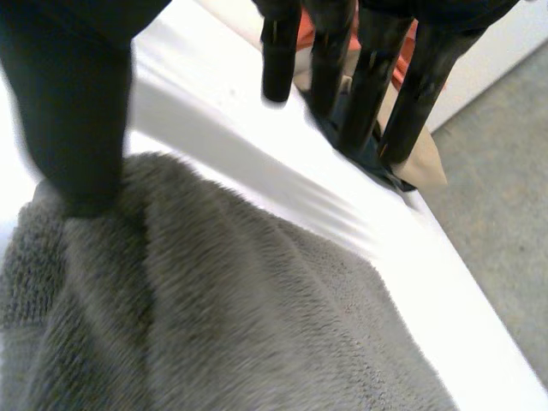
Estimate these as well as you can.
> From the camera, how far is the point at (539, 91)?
695 mm
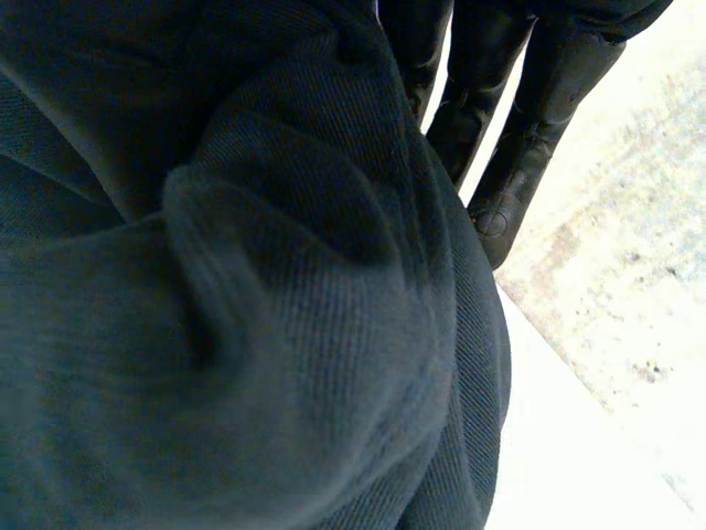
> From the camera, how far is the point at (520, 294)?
605 mm
